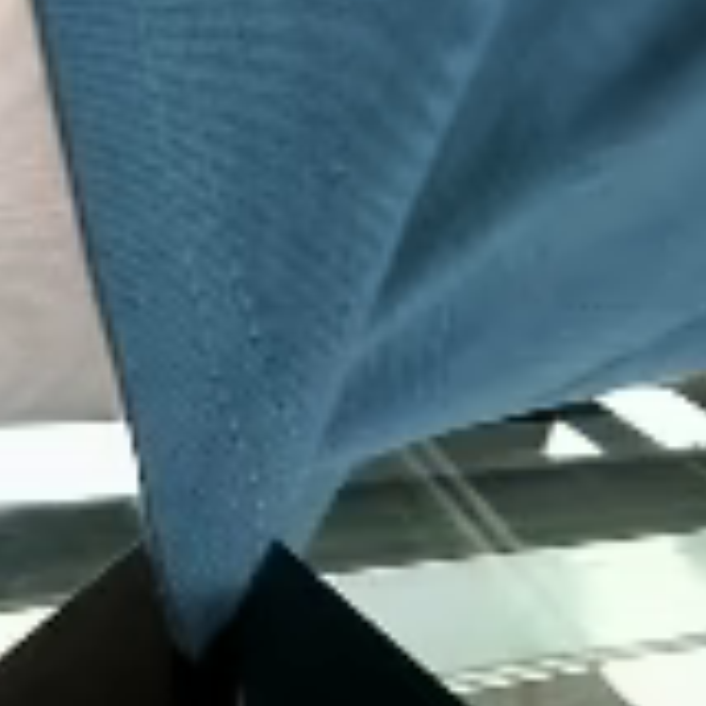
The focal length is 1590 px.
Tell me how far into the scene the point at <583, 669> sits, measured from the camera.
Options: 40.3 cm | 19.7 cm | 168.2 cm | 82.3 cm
40.3 cm

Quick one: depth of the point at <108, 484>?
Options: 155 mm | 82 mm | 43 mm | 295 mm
295 mm

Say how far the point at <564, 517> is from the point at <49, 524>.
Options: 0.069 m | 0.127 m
0.127 m

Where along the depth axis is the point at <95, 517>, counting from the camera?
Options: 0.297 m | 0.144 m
0.297 m

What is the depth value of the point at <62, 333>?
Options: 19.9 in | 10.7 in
10.7 in

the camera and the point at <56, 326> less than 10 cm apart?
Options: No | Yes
No

